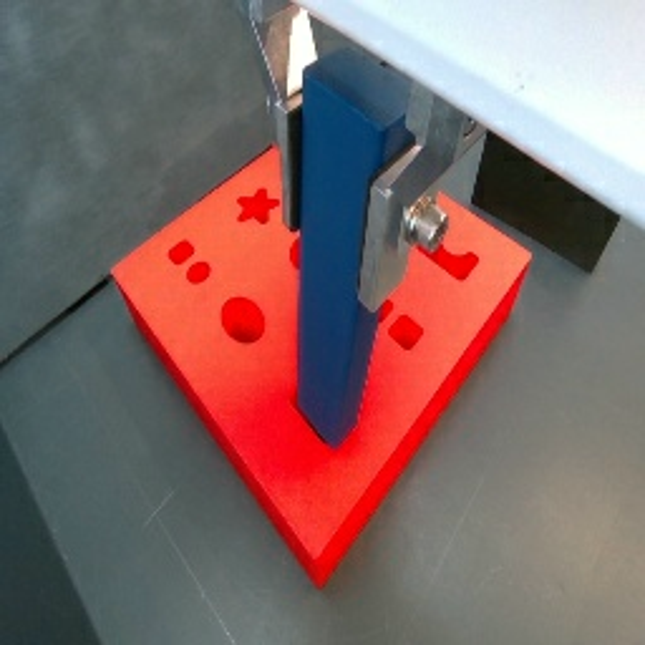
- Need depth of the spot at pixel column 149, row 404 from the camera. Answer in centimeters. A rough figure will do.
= 30
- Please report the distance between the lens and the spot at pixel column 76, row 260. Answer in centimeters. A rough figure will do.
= 35
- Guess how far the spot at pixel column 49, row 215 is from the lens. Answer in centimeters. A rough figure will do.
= 34
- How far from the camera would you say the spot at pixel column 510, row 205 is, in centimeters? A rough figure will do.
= 37
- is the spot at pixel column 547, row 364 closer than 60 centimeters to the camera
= yes
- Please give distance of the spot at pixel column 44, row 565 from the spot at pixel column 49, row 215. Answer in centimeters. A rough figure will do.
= 22
